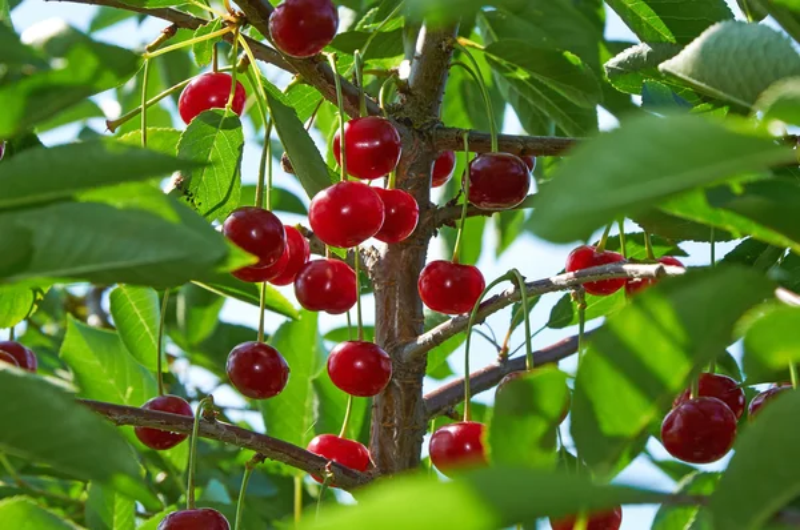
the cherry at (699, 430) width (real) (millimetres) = 20
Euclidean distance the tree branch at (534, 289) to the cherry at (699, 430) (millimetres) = 61
